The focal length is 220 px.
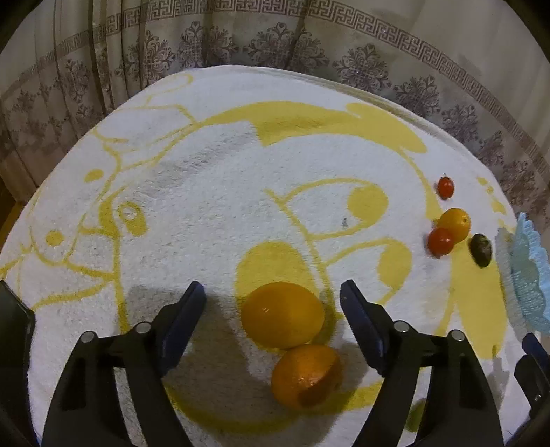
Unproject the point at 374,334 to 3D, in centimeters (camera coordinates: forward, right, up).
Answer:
(6.9, 3.9, -4.3)

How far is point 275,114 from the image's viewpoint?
0.228 m

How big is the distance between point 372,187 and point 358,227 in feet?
0.189

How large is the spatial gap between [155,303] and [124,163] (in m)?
0.139

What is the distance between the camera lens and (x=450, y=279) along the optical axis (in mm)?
152

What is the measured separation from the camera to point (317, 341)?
114 mm

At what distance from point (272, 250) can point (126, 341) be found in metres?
0.104

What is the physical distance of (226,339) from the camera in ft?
0.348

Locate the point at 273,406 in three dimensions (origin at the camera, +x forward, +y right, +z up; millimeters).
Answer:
(88, -1, -101)

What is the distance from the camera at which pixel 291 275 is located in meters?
0.135

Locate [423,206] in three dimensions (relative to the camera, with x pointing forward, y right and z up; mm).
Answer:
(200, 167, 20)

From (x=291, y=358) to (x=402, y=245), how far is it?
0.138 m

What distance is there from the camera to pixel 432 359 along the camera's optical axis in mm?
51

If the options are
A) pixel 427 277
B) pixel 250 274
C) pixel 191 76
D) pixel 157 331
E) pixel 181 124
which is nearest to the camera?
pixel 157 331

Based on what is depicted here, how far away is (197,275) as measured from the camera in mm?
124

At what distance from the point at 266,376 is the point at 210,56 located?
559 millimetres

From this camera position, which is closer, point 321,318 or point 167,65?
point 321,318

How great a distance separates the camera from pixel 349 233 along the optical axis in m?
0.162

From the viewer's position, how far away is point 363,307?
0.084m

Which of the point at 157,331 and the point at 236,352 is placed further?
the point at 236,352

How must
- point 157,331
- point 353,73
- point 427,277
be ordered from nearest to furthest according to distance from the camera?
point 157,331 → point 427,277 → point 353,73

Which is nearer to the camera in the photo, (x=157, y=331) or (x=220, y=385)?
(x=157, y=331)

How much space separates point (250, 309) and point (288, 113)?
22.3 cm
